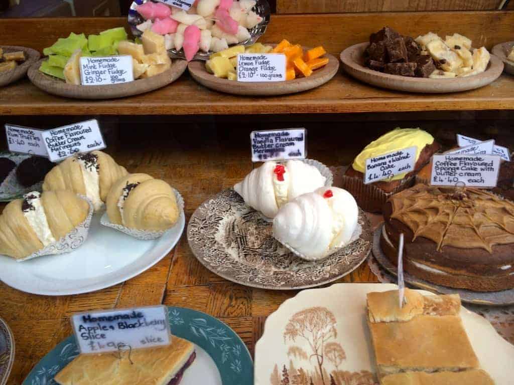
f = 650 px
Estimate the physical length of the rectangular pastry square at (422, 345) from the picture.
10.0 cm.

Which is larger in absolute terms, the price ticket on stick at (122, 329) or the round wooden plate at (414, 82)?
The round wooden plate.

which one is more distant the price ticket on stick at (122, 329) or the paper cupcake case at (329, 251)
The paper cupcake case.

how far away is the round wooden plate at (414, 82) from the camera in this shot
86.6 cm.

